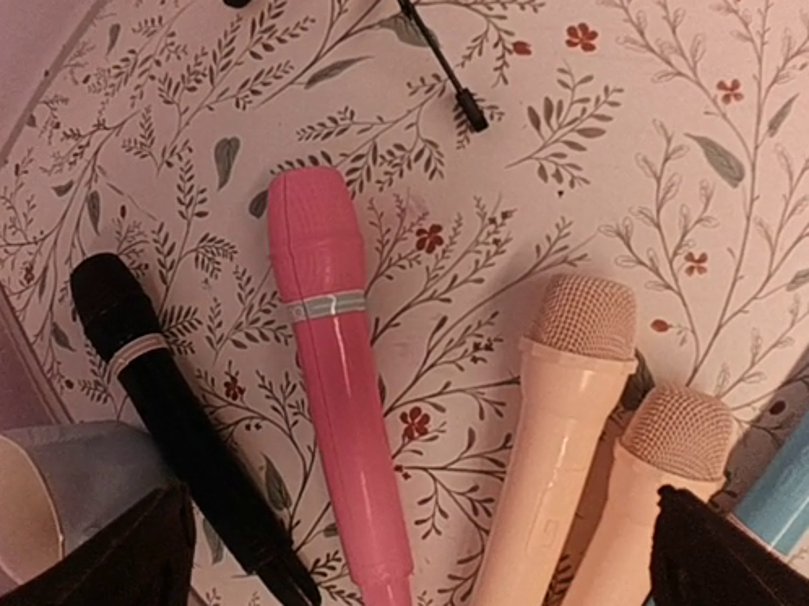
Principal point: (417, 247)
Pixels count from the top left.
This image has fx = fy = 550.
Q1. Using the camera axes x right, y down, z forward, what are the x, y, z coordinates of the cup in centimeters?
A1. (-16.2, 10.4, 19.3)

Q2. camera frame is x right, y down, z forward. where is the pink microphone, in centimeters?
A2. (-4.6, -1.2, 24.3)

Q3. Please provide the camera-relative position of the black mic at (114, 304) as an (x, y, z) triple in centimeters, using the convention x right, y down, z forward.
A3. (-17.1, 3.2, 28.0)

